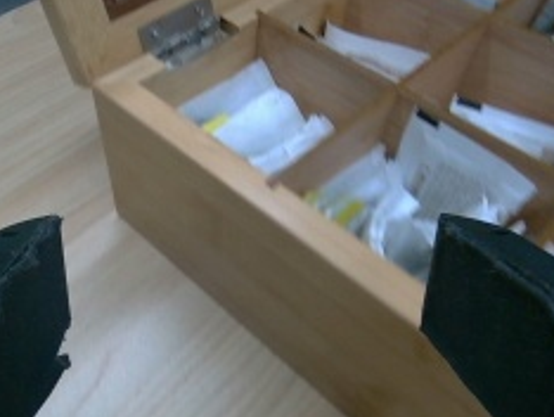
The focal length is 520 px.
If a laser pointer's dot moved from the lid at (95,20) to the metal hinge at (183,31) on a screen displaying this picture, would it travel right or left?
right
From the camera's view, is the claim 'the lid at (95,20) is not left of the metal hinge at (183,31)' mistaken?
yes
